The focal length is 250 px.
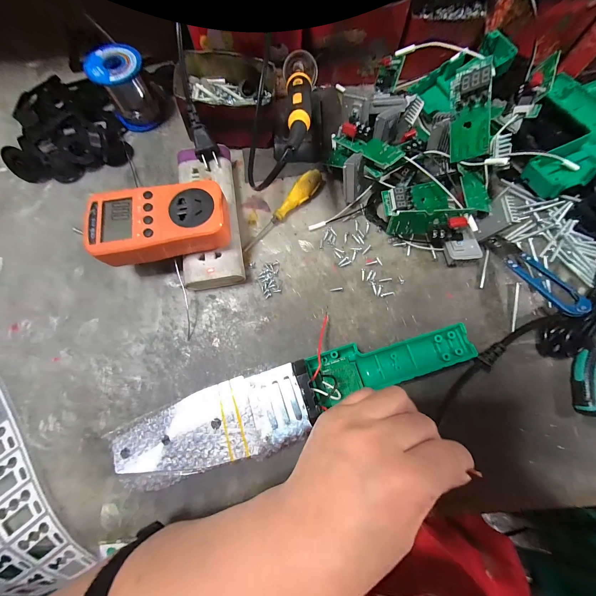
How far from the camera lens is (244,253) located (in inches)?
11.56

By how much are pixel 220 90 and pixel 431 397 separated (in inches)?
17.23

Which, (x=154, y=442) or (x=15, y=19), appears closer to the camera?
(x=154, y=442)

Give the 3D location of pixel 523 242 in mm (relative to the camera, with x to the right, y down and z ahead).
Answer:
(268, -66, 300)

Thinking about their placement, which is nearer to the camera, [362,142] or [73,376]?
[73,376]

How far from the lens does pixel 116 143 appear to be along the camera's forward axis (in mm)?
310

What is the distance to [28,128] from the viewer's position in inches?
13.02

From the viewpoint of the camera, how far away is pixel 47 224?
299 mm

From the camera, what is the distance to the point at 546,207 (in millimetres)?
308

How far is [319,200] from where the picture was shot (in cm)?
31.8

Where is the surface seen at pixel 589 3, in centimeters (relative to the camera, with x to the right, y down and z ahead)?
(34.5, -34.9, 29.9)

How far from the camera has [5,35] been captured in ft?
1.572

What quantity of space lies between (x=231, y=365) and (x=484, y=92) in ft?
1.173

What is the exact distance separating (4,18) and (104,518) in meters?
0.852

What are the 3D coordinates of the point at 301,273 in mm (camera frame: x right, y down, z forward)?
(4, -28, 290)

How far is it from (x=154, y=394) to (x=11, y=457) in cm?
12.9

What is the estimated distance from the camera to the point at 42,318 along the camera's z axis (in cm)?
26.8

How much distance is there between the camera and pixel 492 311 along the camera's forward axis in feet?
0.906

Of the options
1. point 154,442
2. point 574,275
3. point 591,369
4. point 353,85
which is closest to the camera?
point 154,442

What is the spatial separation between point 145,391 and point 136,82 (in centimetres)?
36.8

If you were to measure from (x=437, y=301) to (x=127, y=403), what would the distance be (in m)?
0.338

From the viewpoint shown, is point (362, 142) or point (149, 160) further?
point (149, 160)

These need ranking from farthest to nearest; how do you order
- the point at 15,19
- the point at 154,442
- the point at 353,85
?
the point at 15,19
the point at 353,85
the point at 154,442
